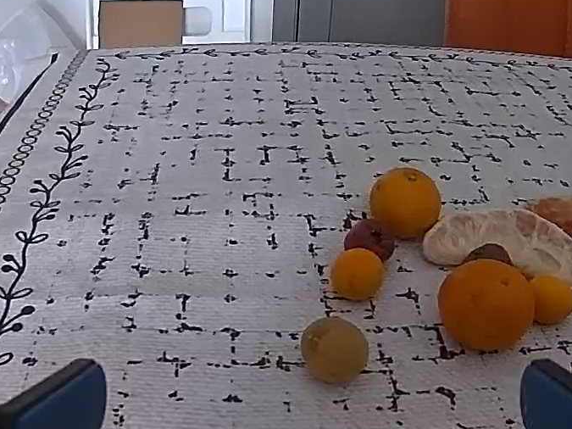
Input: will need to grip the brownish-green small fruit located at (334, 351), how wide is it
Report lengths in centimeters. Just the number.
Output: 2.7
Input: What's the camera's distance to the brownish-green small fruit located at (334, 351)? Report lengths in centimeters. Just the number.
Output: 24.3
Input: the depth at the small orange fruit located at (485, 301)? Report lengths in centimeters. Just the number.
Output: 25.5
